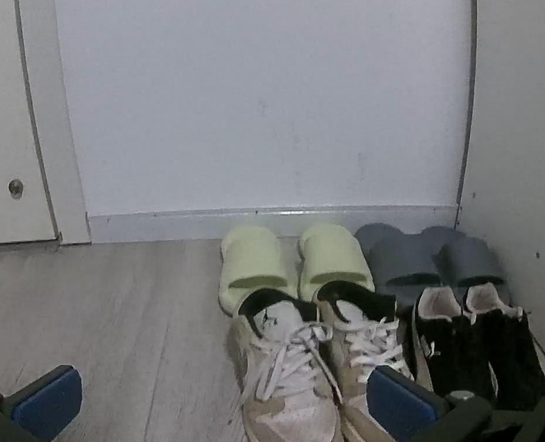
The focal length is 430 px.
Question: distance the surface at (261, 336) and the surface at (36, 186)
I need it in centimetres. Round it.
Answer: Around 55 cm.

Question: distance the surface at (160, 251) and the surface at (45, 81)
I need it in centimetres. Round it.
Answer: Around 38 cm.

Question: distance the surface at (433, 181) and the surface at (165, 93)
I need it in centimetres. Round it.
Answer: Around 52 cm.

Question: Estimate the camera's range to the surface at (187, 383). I need it in centimetres. Round it.
Answer: Around 50 cm.

Question: How far back from the lens is the surface at (261, 336)? I need it in centimetres. Round it.
Answer: Around 45 cm.

